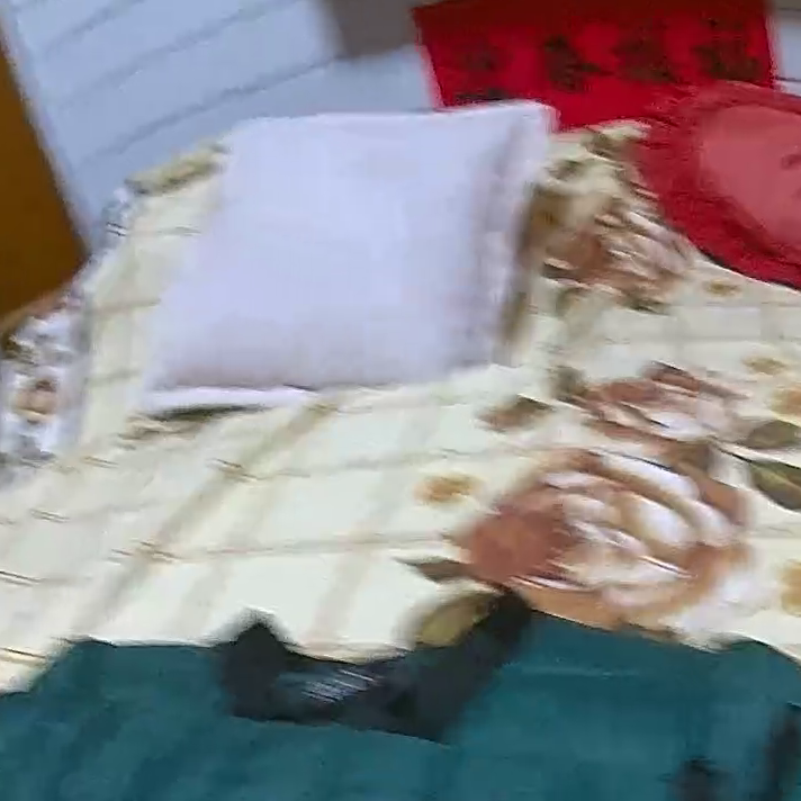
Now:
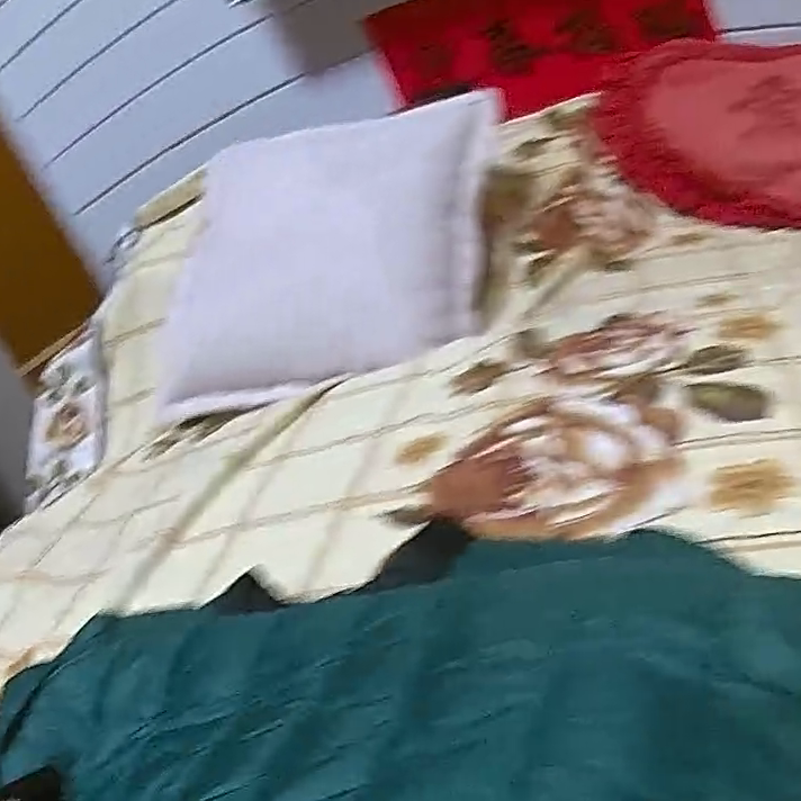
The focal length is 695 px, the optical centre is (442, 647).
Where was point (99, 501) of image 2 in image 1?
[68, 491]
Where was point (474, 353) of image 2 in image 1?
[506, 386]
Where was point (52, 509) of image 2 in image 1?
[12, 491]
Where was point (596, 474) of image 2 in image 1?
[654, 551]
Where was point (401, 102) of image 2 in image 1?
[438, 101]
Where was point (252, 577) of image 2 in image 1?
[263, 624]
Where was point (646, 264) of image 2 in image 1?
[681, 311]
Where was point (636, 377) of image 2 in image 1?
[692, 443]
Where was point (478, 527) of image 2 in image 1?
[529, 596]
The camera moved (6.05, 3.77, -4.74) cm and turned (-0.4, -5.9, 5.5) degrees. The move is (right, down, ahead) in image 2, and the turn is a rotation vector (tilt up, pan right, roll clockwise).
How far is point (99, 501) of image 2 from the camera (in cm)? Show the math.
Match in image 1: (68, 491)
Lens distortion: too large to triangulate
Depth by eye ≈ 75.0 cm
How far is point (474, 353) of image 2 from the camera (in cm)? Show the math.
Match in image 1: (506, 386)
Lens distortion: too large to triangulate
Depth by eye ≈ 61.1 cm
